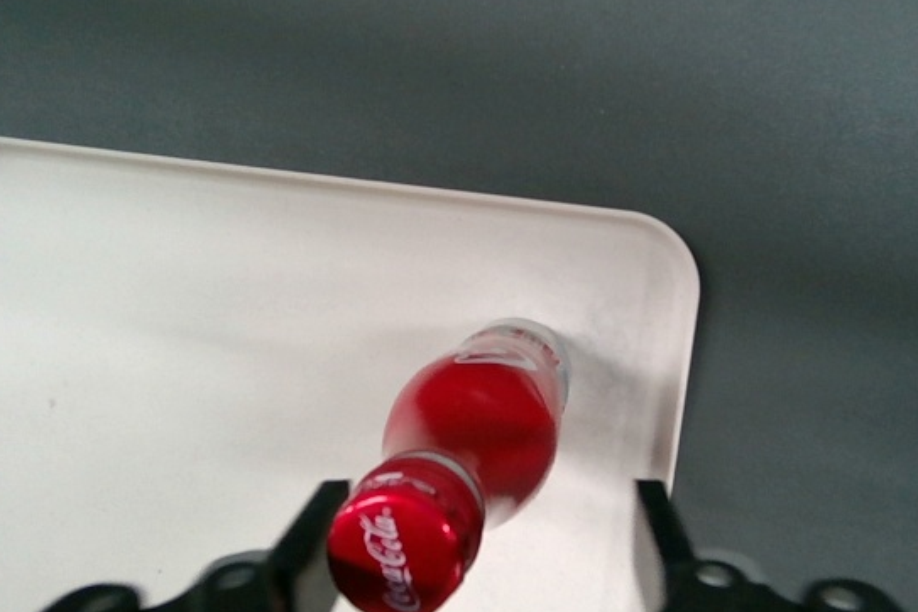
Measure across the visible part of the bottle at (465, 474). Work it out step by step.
True size ≈ 4.1 cm
Edges: (384, 432), (522, 504)
Size in pixels = √((522 − 384)² + (504 − 432)²) = 156 px
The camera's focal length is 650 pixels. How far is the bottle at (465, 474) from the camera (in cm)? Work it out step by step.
Distance = focal length × true size / size in pixels = 650 × 4.1 / 156 = 17.1 cm
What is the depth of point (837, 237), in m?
0.28
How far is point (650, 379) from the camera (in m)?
0.29
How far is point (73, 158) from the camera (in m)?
0.30
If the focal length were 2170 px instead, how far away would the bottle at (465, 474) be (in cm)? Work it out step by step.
Distance = focal length × true size / size in pixels = 2170 × 4.1 / 156 = 57.0 cm
